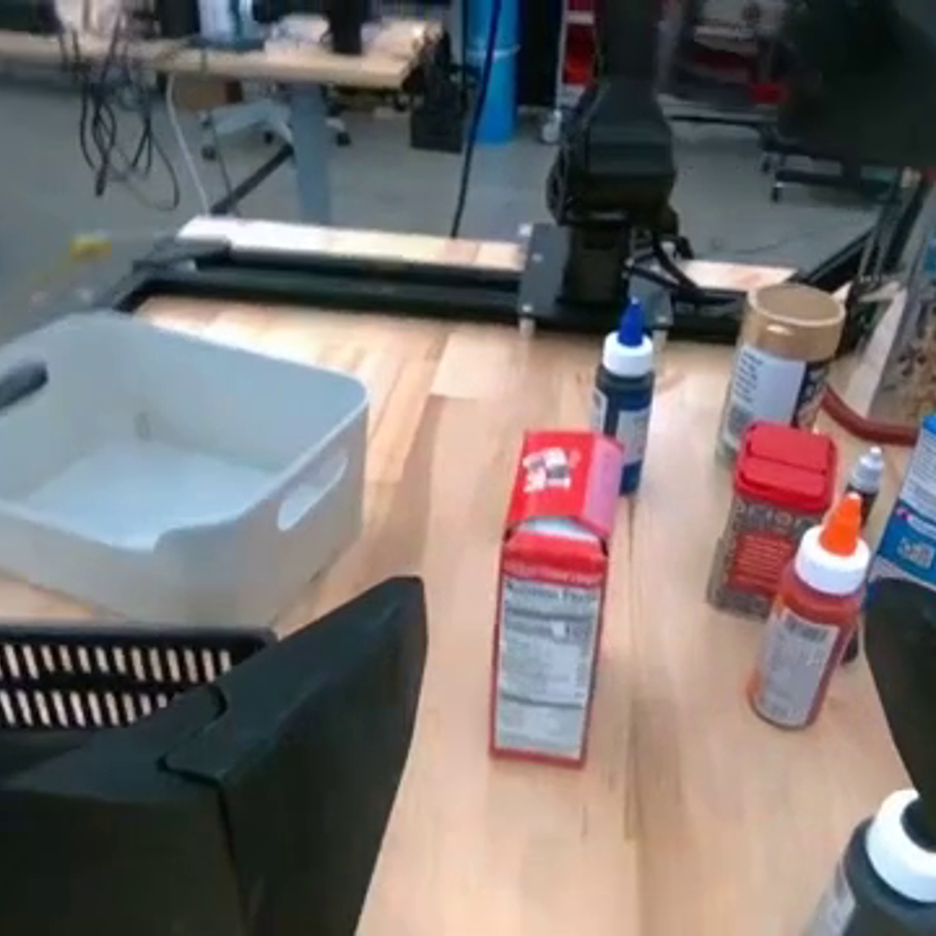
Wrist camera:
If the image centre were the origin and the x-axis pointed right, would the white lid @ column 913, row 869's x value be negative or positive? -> positive
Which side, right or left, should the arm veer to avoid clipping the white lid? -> left
